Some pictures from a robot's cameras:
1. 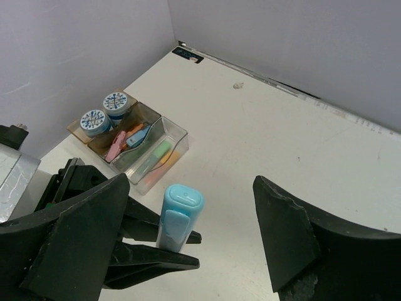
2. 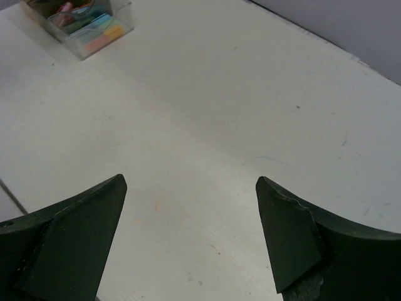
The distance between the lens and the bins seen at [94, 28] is 55.4 cm.
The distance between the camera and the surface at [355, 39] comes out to 58.4 cm.
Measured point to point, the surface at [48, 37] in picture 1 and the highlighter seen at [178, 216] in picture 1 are 57.6 cm apart.
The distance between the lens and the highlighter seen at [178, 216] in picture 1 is 13.9 cm.
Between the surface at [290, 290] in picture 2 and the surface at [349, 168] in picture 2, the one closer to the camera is the surface at [290, 290] in picture 2.
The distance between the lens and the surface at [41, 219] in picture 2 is 7.9 cm.
